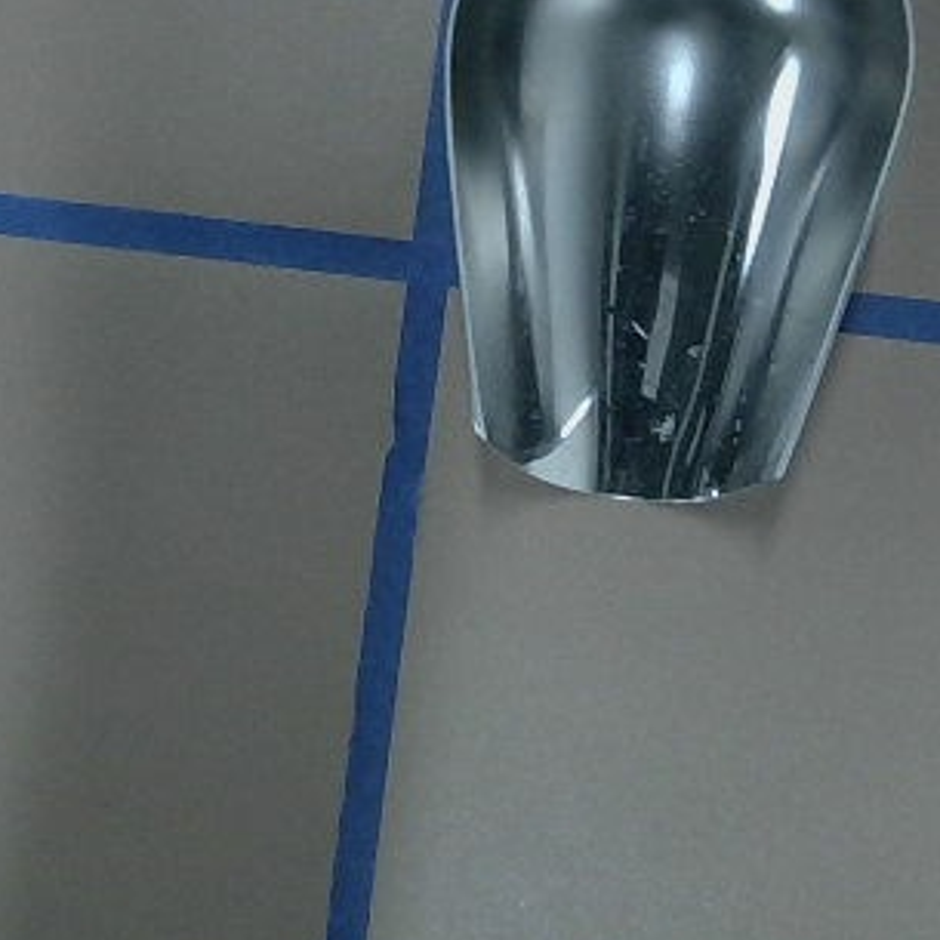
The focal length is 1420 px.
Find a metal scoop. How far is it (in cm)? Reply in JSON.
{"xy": [682, 217], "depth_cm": 30.6}
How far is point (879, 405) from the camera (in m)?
0.334
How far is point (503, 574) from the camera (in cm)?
33.9
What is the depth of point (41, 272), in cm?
34.7
